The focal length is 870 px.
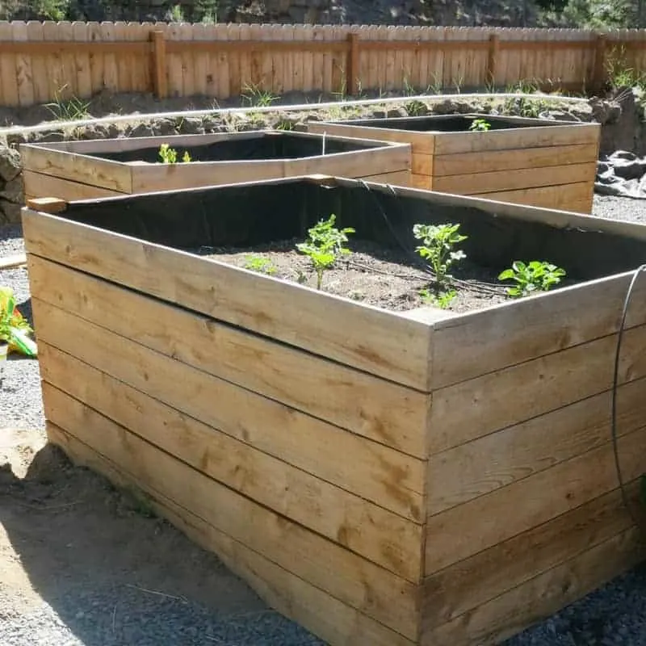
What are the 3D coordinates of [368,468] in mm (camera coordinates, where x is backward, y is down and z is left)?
(-2516, 420, -131)

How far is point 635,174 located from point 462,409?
457 inches

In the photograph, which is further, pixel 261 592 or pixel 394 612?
pixel 261 592

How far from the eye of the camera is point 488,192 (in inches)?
290

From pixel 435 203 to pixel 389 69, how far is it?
11.2 m

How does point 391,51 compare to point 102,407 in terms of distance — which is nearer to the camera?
point 102,407

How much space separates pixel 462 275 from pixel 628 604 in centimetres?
165

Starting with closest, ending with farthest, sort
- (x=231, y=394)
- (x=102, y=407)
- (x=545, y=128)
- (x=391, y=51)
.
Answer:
1. (x=231, y=394)
2. (x=102, y=407)
3. (x=545, y=128)
4. (x=391, y=51)

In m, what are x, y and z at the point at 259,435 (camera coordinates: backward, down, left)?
(-2.87, 0.37, 0.21)

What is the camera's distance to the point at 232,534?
3.09 metres

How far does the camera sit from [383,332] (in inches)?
93.7

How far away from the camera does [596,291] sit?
2699mm

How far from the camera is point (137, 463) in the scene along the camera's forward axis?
3.51 metres

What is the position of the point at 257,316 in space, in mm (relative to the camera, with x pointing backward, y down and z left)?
(-2795, -22, 211)

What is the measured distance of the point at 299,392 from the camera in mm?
2691

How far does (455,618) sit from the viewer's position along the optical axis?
2570mm

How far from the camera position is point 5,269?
7277 millimetres

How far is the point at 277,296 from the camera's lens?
271 centimetres

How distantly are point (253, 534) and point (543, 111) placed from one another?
1229 centimetres

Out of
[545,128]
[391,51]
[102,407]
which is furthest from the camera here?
[391,51]

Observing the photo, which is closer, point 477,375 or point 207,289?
point 477,375

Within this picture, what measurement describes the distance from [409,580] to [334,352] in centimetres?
68

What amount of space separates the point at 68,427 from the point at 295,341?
169cm
